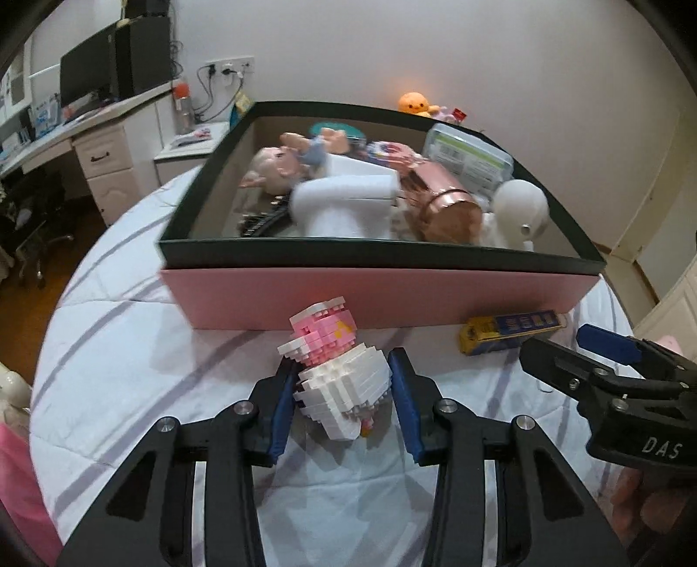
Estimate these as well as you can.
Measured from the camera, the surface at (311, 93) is 1025 millimeters away.
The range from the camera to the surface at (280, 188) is 185 millimeters.
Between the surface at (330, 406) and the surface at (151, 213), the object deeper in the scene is the surface at (151, 213).
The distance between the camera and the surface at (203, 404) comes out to 102 millimeters.
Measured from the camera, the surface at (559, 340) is 150 millimeters away.
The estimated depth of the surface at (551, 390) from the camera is 125 millimeters.
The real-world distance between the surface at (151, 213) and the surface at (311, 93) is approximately 1201 millimeters.
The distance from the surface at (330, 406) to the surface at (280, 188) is 155 millimeters.
